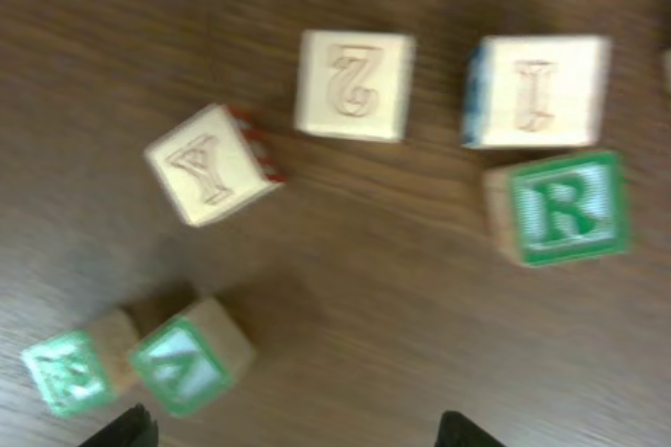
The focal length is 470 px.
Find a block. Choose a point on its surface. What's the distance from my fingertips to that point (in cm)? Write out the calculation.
Where the fingertips would meet: at (291, 434), depth ≈ 9.5 cm
Block: at (357, 64), depth ≈ 14.2 cm
Forward = object depth − fingertip depth = 14.2 − 9.5 = 4.7 cm
Right of the fingertips ≈ 2.0 cm
Down from the fingertips ≈ -9.4 cm
Distance = √(forward² + right² + down²) = √(4.7² + 2.0² + (-9.4)²) = 10.7 cm
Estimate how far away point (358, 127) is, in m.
0.147
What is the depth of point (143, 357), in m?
0.173
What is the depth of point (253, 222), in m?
0.189
